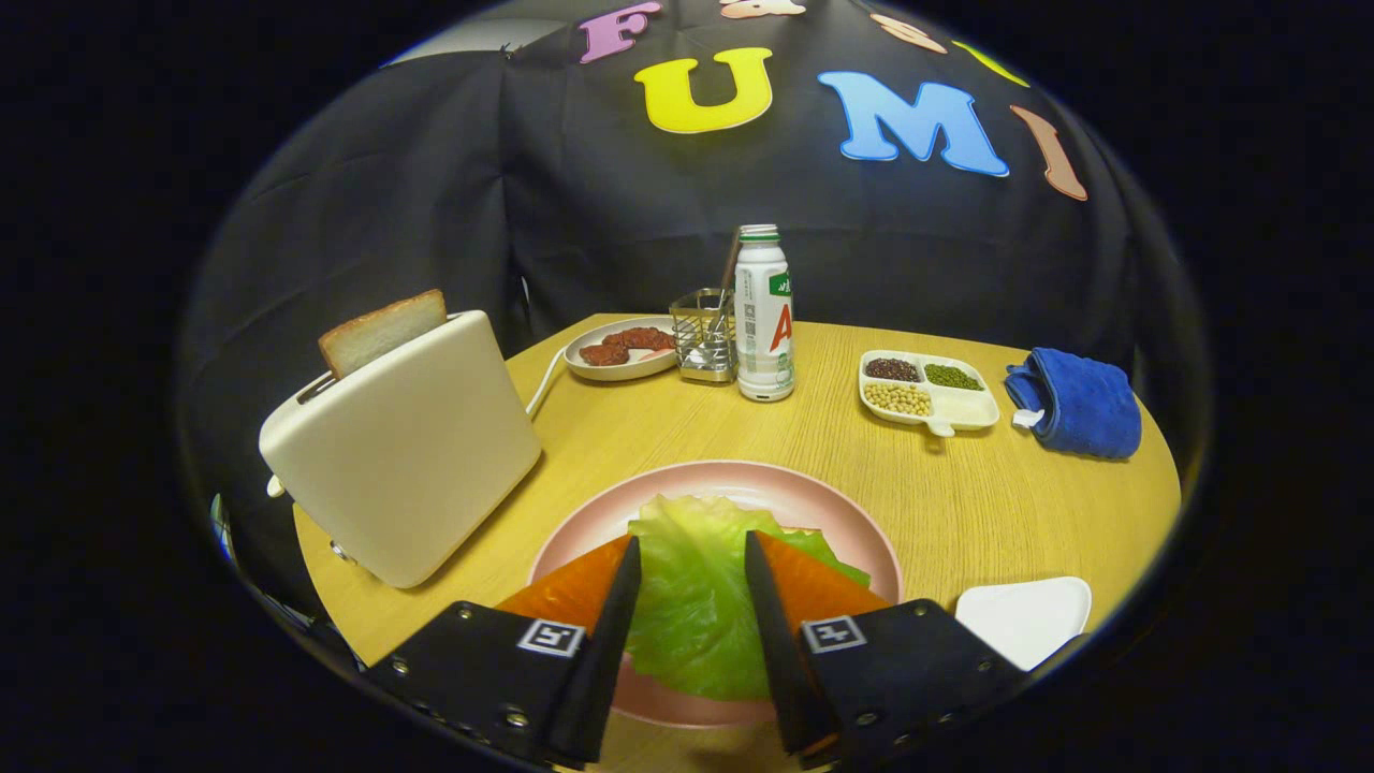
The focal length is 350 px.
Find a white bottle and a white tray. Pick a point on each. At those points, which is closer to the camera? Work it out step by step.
White bottle: at (765, 379), depth: about 35.1 cm
White tray: at (966, 409), depth: about 28.3 cm
Comparison: 28.3 < 35.1
Closer: white tray
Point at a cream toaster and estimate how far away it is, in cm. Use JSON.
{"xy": [398, 447], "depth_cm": 16.1}
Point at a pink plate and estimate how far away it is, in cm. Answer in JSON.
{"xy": [808, 506], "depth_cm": 21.0}
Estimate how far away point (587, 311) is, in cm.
81.1
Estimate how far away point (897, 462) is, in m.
0.258
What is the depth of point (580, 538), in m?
0.203
